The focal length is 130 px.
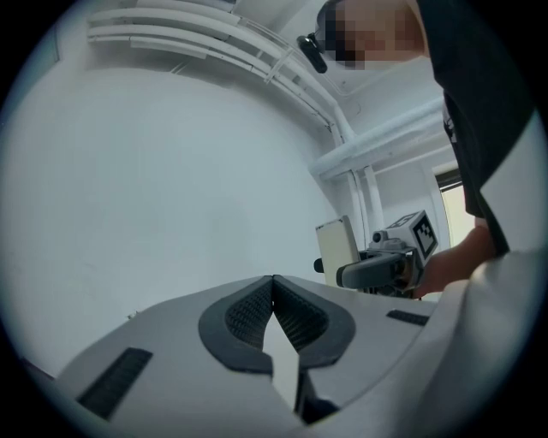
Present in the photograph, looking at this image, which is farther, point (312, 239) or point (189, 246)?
point (312, 239)

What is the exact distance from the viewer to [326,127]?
142.9 centimetres

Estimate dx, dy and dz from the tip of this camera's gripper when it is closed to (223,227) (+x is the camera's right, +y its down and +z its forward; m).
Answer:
(-0.291, 0.002, 0.592)

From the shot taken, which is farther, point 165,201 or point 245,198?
point 245,198

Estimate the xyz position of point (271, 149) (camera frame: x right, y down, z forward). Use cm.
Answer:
(-1.8, -60.1, 105.9)

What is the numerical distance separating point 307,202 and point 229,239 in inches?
31.67

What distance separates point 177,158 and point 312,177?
121.5 cm

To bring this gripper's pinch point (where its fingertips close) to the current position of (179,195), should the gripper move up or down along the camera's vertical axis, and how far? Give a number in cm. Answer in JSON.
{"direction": "up", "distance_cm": 16.9}

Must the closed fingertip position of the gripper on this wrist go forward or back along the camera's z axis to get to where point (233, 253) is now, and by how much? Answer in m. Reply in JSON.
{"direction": "forward", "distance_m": 0.592}

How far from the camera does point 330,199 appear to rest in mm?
1474

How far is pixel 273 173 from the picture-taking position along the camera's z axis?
1014 millimetres

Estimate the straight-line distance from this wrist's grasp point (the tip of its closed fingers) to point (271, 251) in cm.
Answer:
76.7

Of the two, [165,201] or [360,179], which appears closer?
[165,201]

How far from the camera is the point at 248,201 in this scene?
831 mm

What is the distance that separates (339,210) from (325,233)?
157.4 centimetres

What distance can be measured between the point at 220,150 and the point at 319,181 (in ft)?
3.587

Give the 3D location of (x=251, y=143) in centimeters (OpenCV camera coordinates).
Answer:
(-18.0, -59.1, 93.8)

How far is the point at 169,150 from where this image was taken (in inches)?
22.78

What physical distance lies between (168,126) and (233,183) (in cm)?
58.6

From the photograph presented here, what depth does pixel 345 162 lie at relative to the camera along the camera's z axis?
3.823ft

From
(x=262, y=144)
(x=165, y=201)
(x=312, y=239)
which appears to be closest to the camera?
(x=165, y=201)

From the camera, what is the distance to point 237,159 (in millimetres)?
840

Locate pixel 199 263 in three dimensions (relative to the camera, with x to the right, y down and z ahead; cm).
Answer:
(-37.8, 23.6, 58.1)

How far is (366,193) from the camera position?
1189 mm

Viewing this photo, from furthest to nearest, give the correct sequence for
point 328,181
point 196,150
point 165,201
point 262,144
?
1. point 328,181
2. point 262,144
3. point 196,150
4. point 165,201

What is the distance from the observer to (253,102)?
3.492ft

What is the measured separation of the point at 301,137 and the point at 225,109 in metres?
0.928
